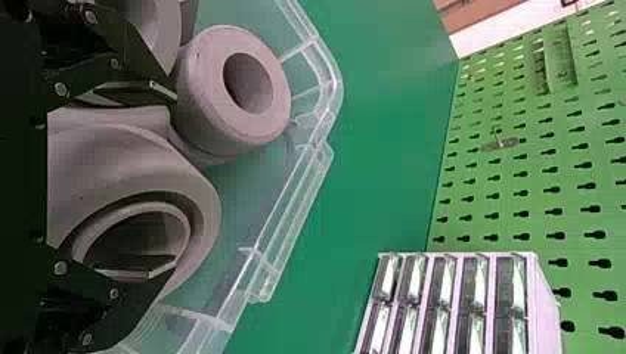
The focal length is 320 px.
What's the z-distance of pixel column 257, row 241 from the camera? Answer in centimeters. 19.7 centimeters
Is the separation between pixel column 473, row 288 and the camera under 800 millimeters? yep
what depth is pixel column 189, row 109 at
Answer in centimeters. 22.7 centimeters
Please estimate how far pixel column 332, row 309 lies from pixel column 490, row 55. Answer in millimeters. 942 millimeters
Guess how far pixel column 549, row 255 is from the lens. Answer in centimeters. 51.5 centimeters
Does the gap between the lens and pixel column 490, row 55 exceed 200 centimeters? nope
